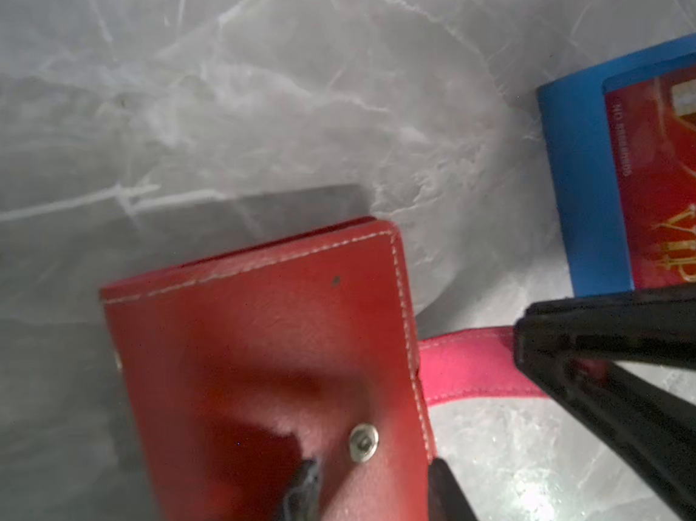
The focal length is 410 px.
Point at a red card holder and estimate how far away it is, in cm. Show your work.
Pixel: (266, 346)
Edges: (150, 475), (424, 405)
Span in pixels = sqrt((424 - 150)**2 + (475 - 405)**2) = 283 px
True span ~ 6.6 cm
Distance from the camera = focal length * true span / span in pixels = 410 * 6.6 / 283 = 9.6 cm
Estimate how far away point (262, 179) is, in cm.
11.3
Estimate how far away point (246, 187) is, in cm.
11.1
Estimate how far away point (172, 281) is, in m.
0.086
